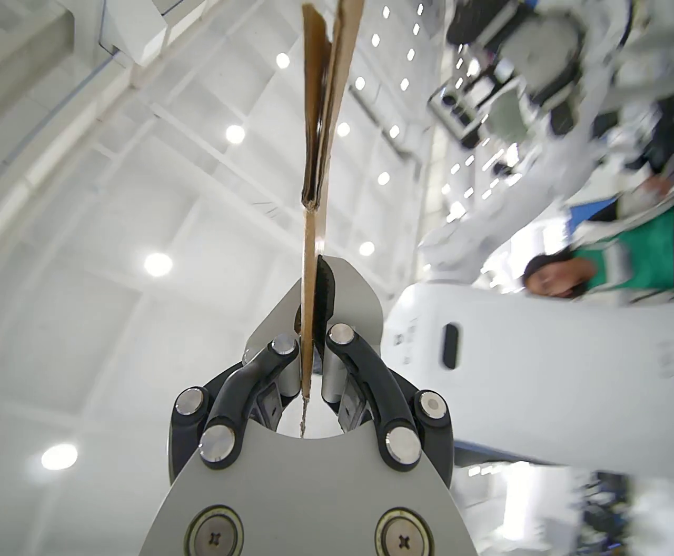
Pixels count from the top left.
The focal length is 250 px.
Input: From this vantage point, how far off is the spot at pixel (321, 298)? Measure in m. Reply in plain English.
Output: The depth of the spot at pixel (321, 298) is 0.113 meters.
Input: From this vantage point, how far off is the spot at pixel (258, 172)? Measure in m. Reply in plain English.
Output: The depth of the spot at pixel (258, 172) is 3.480 meters.
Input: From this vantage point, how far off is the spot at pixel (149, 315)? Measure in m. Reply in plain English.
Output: The depth of the spot at pixel (149, 315) is 3.101 meters.
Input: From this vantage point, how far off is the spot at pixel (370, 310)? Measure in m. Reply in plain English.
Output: The depth of the spot at pixel (370, 310) is 0.104 meters.
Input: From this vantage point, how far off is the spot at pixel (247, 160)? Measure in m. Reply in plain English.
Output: The depth of the spot at pixel (247, 160) is 3.411 meters.
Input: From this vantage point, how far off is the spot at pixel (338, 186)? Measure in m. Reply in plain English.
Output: The depth of the spot at pixel (338, 186) is 4.001 meters.
